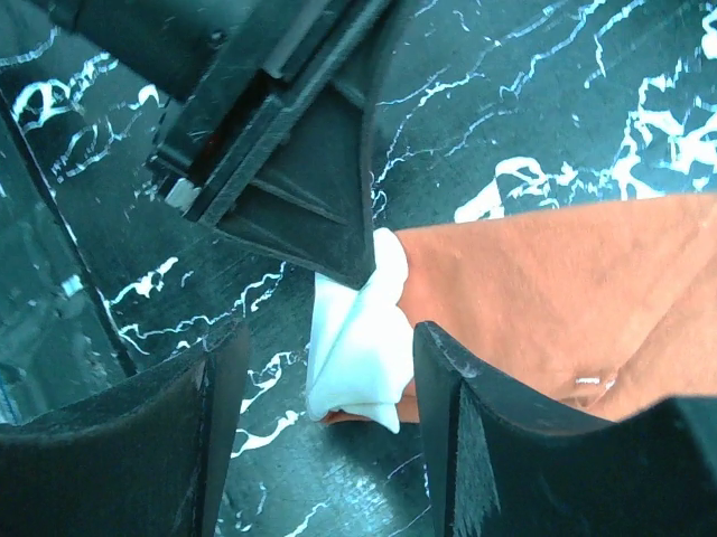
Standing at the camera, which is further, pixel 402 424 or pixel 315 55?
pixel 402 424

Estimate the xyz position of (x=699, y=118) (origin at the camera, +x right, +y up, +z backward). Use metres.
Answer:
(0.154, 0.068, -0.219)

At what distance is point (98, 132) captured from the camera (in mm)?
268

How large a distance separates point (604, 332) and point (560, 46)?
13.9cm

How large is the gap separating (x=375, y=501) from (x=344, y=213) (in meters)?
0.126

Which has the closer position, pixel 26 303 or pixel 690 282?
pixel 690 282

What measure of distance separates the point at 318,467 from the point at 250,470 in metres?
0.032

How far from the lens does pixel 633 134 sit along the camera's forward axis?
0.730ft

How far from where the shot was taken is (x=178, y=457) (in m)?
0.085

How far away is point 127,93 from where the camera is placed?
0.270 metres

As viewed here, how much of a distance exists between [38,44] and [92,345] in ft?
0.614

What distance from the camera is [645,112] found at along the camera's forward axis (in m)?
0.224

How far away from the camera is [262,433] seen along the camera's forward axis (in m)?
0.222

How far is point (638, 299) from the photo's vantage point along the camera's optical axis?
0.667 ft

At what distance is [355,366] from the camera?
0.198m

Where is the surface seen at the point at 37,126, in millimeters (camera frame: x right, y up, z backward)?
(-185, 82, -276)

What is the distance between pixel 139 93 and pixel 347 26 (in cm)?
18.4

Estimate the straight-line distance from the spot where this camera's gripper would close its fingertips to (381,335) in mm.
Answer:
55

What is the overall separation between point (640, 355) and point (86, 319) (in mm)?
264

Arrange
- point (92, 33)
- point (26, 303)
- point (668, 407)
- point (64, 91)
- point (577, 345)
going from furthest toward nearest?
point (64, 91) → point (26, 303) → point (577, 345) → point (92, 33) → point (668, 407)

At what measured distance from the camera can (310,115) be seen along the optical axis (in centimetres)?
15.6

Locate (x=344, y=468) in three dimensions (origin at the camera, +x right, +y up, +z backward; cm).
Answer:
(-0.6, -8.9, -21.4)

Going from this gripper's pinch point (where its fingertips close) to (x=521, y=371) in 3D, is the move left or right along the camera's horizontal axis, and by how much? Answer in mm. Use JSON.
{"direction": "right", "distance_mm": 77}

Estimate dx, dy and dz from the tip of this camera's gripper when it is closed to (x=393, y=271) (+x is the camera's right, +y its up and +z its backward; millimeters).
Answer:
(24, 18, -61)

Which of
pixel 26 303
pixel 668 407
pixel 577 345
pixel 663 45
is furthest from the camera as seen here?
pixel 26 303

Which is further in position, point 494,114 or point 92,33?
point 494,114

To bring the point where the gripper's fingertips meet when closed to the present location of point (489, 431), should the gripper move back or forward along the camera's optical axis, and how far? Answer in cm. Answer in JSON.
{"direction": "back", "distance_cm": 8.2}
